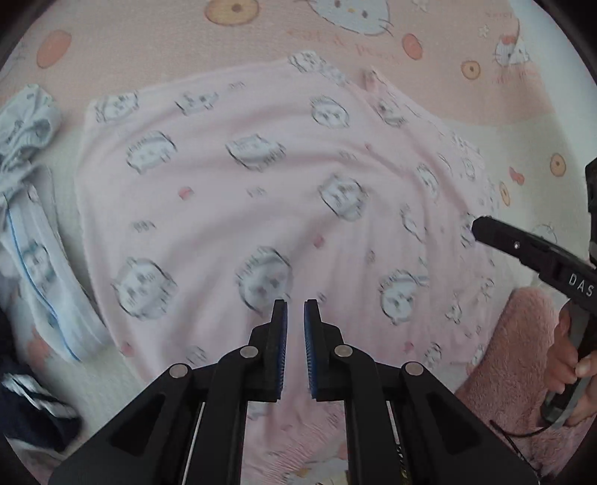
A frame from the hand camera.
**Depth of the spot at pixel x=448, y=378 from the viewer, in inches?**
6.6 inches.

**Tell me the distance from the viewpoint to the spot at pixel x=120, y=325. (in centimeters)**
10.3 centimeters.

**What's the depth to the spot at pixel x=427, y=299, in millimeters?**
176 millimeters.

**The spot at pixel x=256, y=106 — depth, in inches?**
6.4 inches.

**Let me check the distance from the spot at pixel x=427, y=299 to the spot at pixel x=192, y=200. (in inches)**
7.9 inches.

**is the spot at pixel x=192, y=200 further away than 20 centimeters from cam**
No.

